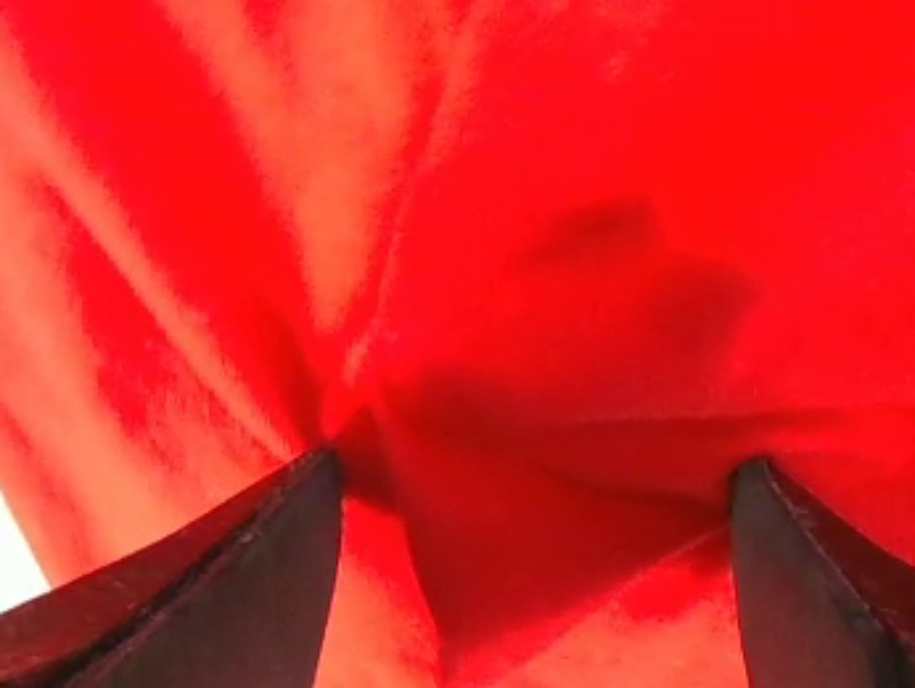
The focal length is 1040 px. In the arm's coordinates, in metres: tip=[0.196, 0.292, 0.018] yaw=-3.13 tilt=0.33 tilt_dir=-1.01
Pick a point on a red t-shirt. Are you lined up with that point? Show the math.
Red t-shirt: pixel (813, 117)
Going straight down, the gripper lands at: (531, 477)
Gap right in the picture ≈ 0.034 m
Gap up in the picture ≈ 0.056 m
Picture right, in the arm's axes = (cos(yaw), sin(yaw)) = (cos(-3.13), sin(-3.13)) = (-1.000, -0.012)
Picture up, in the arm's axes = (-sin(yaw), cos(yaw)) = (0.012, -1.000)
Move = gap right × picture right + gap up × picture up = 0.034 × (-1.000, -0.012) + 0.056 × (0.012, -1.000) = (-0.033, -0.056) m
Target = tip + move = (0.196, 0.292) + (-0.033, -0.056) = (0.163, 0.236) m
Distance to move = √((-0.033)² + (-0.056)²) = 0.065 m
Lined up (within 0.02 m)? 0.065 ≥ 0.02, so no
